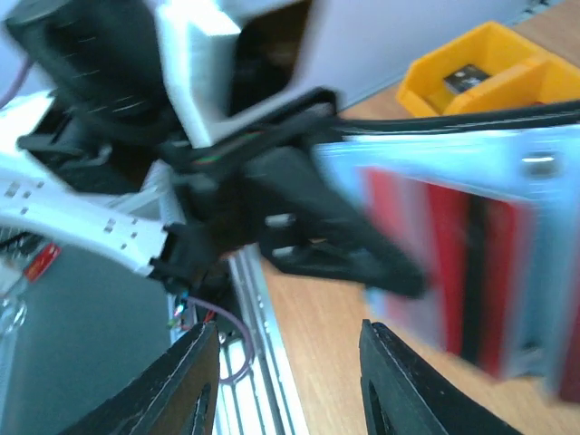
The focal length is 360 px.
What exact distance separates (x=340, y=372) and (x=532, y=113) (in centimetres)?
42.3

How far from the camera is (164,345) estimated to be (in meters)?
0.558

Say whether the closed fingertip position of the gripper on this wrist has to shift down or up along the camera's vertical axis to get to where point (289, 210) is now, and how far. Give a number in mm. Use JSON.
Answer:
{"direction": "up", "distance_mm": 36}

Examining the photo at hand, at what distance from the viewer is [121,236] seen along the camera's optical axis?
0.428 metres

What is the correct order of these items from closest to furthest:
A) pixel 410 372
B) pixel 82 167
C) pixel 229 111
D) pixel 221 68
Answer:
pixel 410 372 → pixel 221 68 → pixel 229 111 → pixel 82 167

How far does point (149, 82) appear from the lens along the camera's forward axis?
0.591 feet

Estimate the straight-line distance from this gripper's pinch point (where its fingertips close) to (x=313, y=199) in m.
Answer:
0.059

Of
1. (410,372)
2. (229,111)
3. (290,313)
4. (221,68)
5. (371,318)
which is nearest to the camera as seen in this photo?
(410,372)

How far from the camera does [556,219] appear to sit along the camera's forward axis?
0.093 m

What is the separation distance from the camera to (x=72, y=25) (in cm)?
15.5

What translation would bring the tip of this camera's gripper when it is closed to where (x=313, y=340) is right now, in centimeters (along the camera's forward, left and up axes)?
(38.8, -3.4, -13.7)

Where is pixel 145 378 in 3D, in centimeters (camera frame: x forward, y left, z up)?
(6.3, 2.5, -2.9)

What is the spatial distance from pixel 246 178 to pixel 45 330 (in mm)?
718

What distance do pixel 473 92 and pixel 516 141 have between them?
0.482 m

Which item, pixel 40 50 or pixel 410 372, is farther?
pixel 40 50

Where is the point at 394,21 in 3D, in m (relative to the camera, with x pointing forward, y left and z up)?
(0.653, -0.198, 0.358)

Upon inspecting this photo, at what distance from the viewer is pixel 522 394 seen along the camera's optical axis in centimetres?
37.6

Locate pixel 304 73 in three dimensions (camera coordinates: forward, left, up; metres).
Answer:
(0.679, -0.033, 0.269)

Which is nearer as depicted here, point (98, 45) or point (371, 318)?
point (98, 45)

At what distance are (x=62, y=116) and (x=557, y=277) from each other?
0.963 feet

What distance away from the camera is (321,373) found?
1.502 feet

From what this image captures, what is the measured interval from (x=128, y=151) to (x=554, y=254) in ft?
0.765

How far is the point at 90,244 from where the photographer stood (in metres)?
0.417

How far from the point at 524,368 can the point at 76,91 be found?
0.742ft

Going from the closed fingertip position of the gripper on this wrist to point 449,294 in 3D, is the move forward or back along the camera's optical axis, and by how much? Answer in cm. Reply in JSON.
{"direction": "forward", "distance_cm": 3.0}

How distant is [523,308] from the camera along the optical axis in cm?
10.9

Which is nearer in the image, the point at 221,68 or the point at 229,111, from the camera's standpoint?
the point at 221,68
